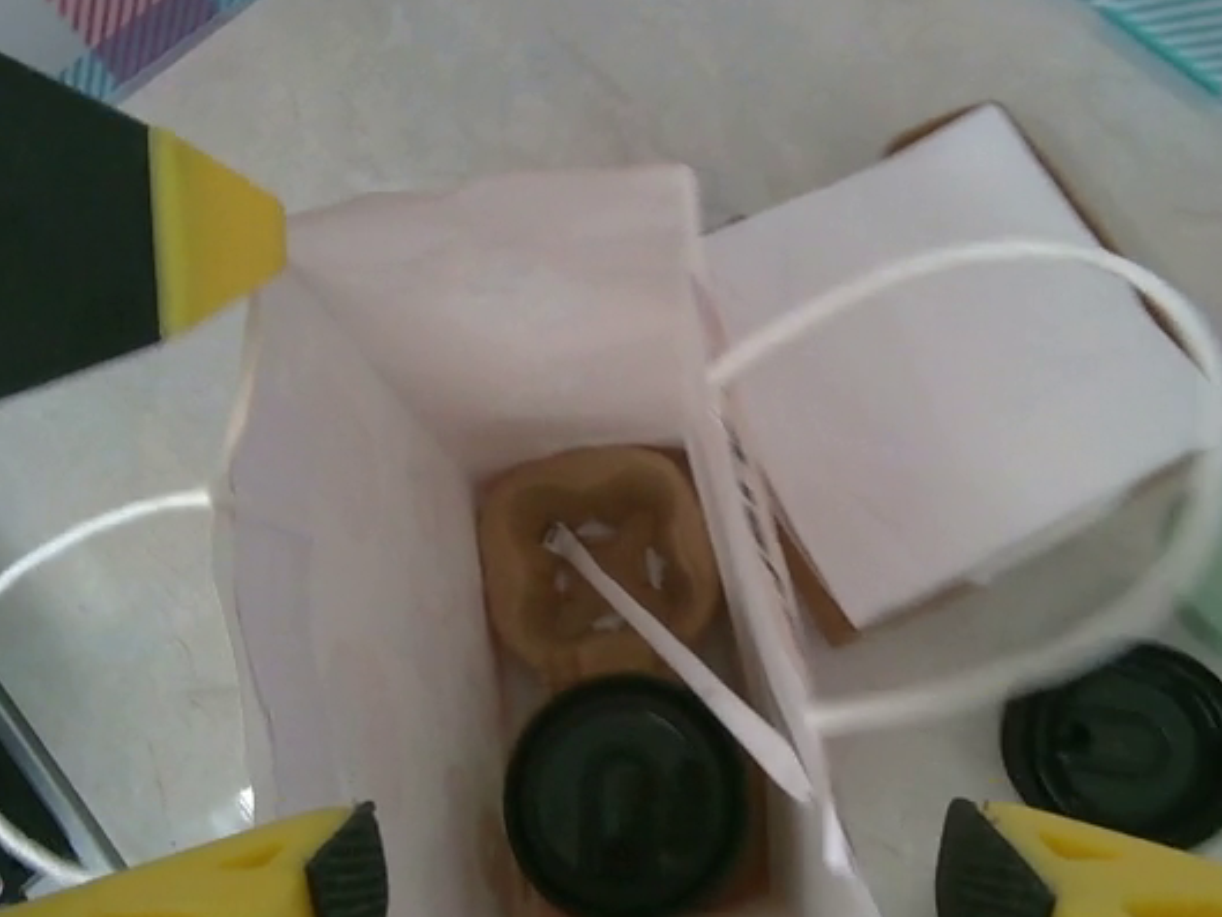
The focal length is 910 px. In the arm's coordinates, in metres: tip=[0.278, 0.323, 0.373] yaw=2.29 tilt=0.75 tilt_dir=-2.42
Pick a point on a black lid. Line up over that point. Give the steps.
Black lid: pixel (1135, 747)
Going straight down, the gripper lands at: (660, 805)
Error right in the image ≈ 0.207 m
Error up in the image ≈ 0.019 m
Image right, in the arm's axes = (cos(yaw), sin(yaw)) = (cos(2.29), sin(2.29)) = (-0.659, 0.752)
Image up, in the arm's axes = (-sin(yaw), cos(yaw)) = (-0.752, -0.659)
Move = error right * image right + error up * image up = 0.207 * (-0.659, 0.752) + 0.019 * (-0.752, -0.659) = (-0.151, 0.143) m
New position = tip + move = (0.278, 0.323) + (-0.151, 0.143) = (0.127, 0.466) m
Distance to move = sqrt((-0.151)^2 + 0.143^2) = 0.208 m
Lined up before moving (within 0.02 m)? 0.208 >= 0.02, so no
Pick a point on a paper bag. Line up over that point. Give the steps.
Paper bag: pixel (500, 322)
Going straight down, the gripper lands at: (660, 805)
Error right in the image ≈ -0.049 m
Error up in the image ≈ 0.149 m
Image right, in the arm's axes = (cos(yaw), sin(yaw)) = (cos(2.29), sin(2.29)) = (-0.659, 0.752)
Image up, in the arm's axes = (-sin(yaw), cos(yaw)) = (-0.752, -0.659)
Move = error right * image right + error up * image up = -0.049 * (-0.659, 0.752) + 0.149 * (-0.752, -0.659) = (-0.080, -0.135) m
New position = tip + move = (0.278, 0.323) + (-0.080, -0.135) = (0.198, 0.188) m
Distance to move = sqrt((-0.080)^2 + (-0.135)^2) = 0.157 m
Lined up before moving (within 0.02 m)? 0.157 >= 0.02, so no
